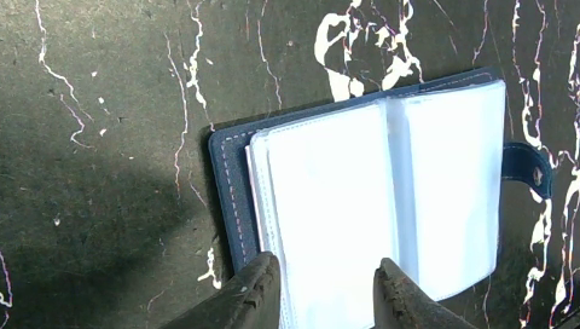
Operator: Give me the range from the camera to point <294, 30>.
a: 2.6in
b: 7.7in
c: 4.4in
Robot: b
Operator: How far away from the viewer does point <538, 253> sit?
a: 45.4in
b: 23.8in
c: 6.5in
d: 12.5in
Robot: d
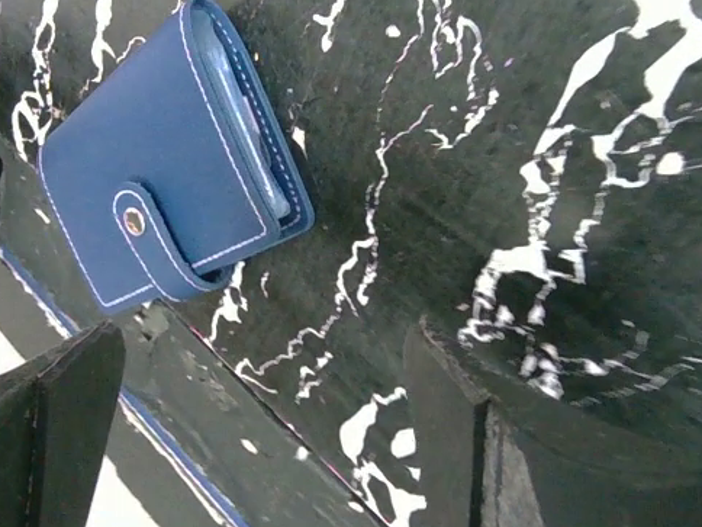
Operator: Give me the range from the camera to point <16, 122>.
a: 17.1in
b: 10.9in
Robot: b
Operator: How far away from the viewer does point <47, 372> sit?
a: 7.7in
b: 14.6in
c: 4.0in
Robot: c
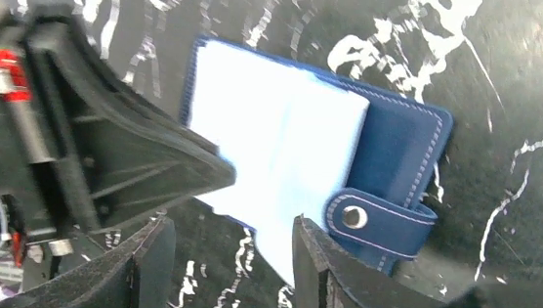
Operator: Give me the range from the camera to point <310, 152>.
a: 2.0in
b: 8.5in
c: 5.2in
d: 3.2in
Robot: b
Operator: How far away from the viewer does point <493, 45> sit?
a: 3.3in
b: 7.2in
Robot: b
